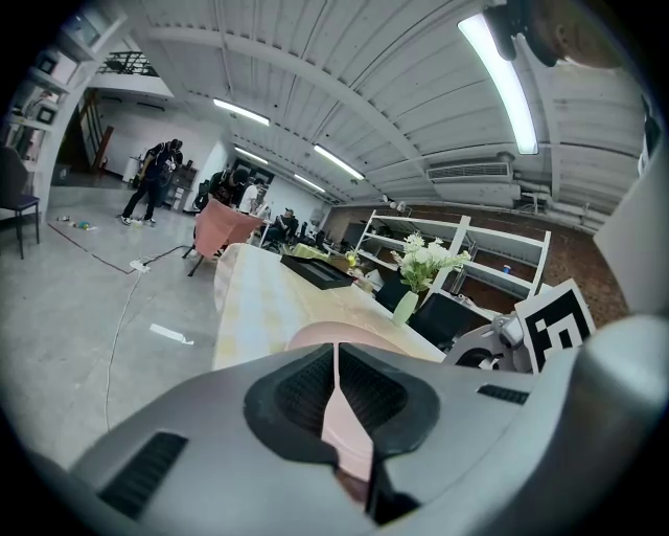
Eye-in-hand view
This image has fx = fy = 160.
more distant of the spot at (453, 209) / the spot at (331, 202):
The spot at (331, 202)
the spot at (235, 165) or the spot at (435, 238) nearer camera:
The spot at (435, 238)
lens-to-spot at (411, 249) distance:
44 centimeters
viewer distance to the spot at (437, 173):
204 centimeters
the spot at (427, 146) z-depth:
183 centimeters
